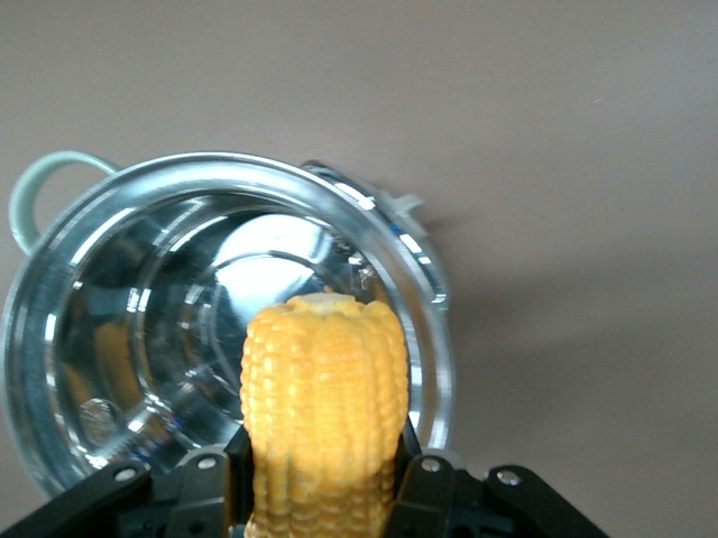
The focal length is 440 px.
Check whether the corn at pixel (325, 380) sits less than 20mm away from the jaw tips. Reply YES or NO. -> NO
